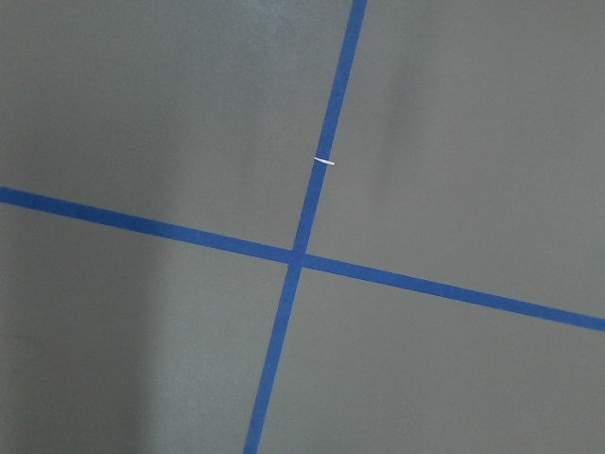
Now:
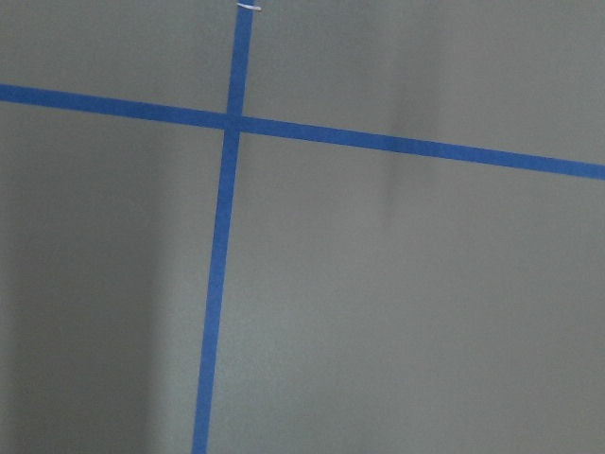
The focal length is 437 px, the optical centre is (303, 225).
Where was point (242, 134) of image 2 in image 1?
[302, 269]
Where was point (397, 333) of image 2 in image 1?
out of view
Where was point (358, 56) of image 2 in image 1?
[411, 211]
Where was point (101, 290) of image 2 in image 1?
[159, 398]
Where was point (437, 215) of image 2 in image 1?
[462, 352]
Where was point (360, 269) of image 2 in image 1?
[391, 394]
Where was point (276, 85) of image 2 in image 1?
[338, 230]
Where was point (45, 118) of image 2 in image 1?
[132, 241]
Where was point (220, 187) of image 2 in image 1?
[278, 314]
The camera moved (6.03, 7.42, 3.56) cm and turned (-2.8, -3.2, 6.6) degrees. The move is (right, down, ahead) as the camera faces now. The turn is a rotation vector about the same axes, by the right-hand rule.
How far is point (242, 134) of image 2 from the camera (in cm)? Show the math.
Match in image 1: (302, 269)
Lens distortion: small
With the camera's turn undone = (302, 269) rotated by (2.8, 3.2, -6.6) degrees = (330, 246)
Disparity in y = 246 - 134 = 112 px
Pixels from centre = 246 - 225 = 21 px
Depth = (focal length * move down - pixels from centre * move ahead) / disparity = (437 * 7.42 - 21 * 3.56) / 112 = (3242.54 - 74.76) / 112 = 3167.78 / 112 = 28.3 cm
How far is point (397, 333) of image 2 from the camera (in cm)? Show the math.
Match in image 1: out of view, so can't triangulate
Depth by eye ~ 31.0 cm
